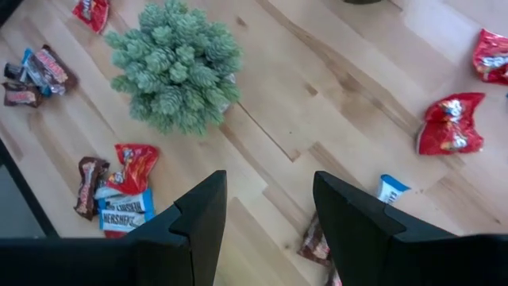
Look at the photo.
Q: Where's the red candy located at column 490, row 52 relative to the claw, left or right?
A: Easy: right.
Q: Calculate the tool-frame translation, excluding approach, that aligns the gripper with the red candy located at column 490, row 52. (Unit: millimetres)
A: It's 253 millimetres right and 48 millimetres up in the gripper's frame.
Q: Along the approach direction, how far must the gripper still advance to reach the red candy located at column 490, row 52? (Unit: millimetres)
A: Looks like 204 millimetres.
